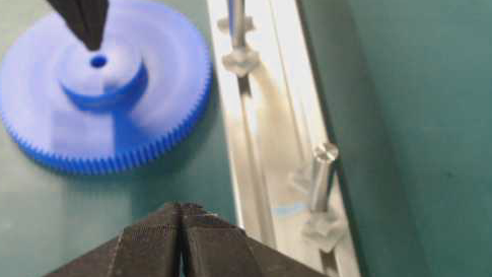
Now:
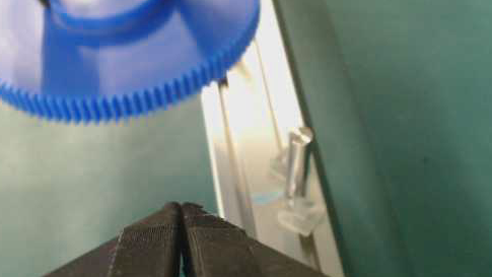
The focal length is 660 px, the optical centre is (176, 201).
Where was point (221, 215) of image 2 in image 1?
[239, 223]
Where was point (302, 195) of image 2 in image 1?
[325, 210]
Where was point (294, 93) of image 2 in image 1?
[318, 104]
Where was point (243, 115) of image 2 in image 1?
[266, 124]
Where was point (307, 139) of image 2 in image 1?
[332, 156]
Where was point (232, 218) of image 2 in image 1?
[250, 228]
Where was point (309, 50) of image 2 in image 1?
[333, 59]
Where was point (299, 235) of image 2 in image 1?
[320, 251]
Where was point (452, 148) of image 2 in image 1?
[477, 165]
